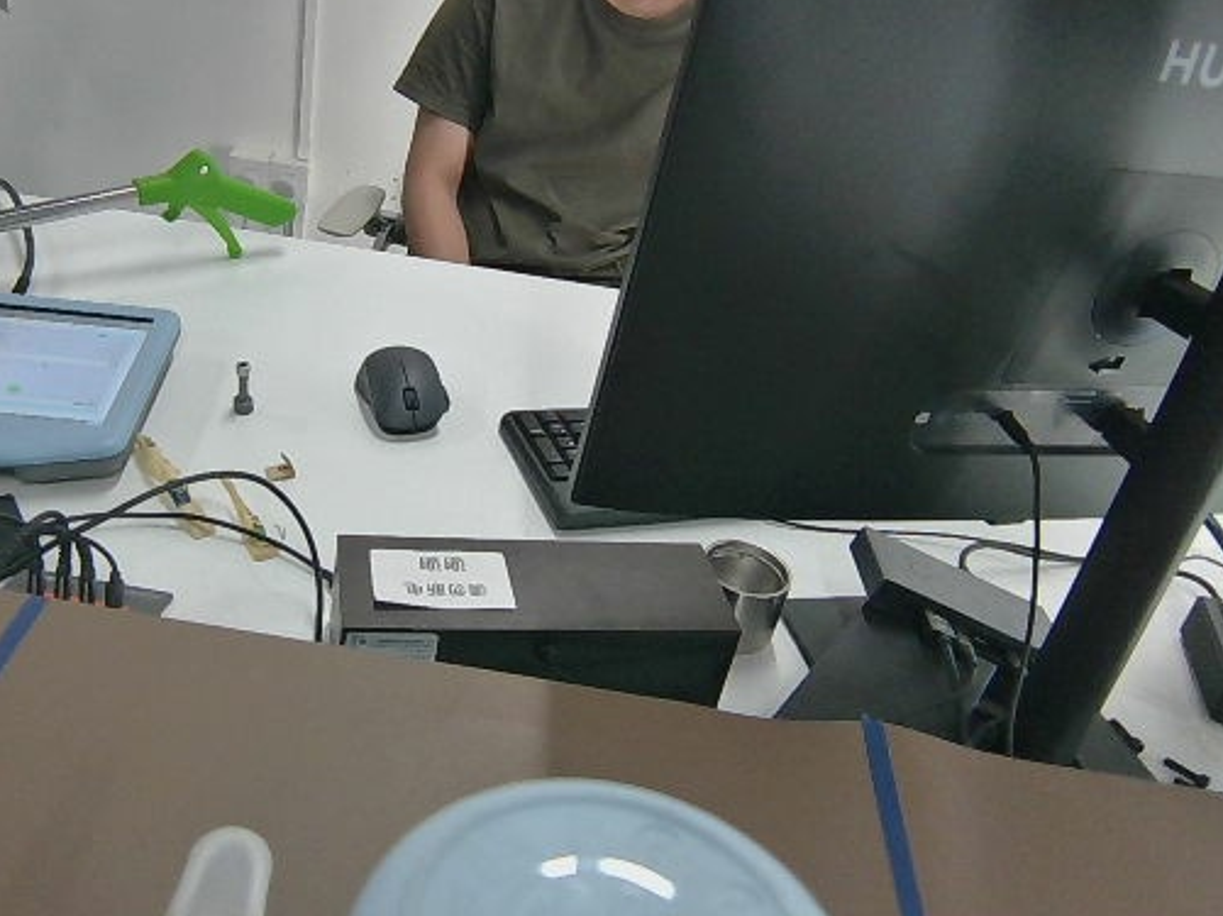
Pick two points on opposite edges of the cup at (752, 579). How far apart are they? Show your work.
Physical span ≈ 6.4 cm
Opposite edges: (740, 540), (771, 636)
Apparent span = √((771 − 740)² + (636 − 540)²) = 101 px
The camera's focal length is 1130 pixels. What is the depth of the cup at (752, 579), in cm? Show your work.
Depth = focal length × physical span / apparent span = 1130 × 6.4 / 101 = 71.6 cm
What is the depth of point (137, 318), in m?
0.925
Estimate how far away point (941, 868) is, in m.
0.470
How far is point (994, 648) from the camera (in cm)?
69.5
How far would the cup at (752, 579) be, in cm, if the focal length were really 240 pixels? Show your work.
Depth = focal length × physical span / apparent span = 240 × 6.4 / 101 = 15.2 cm
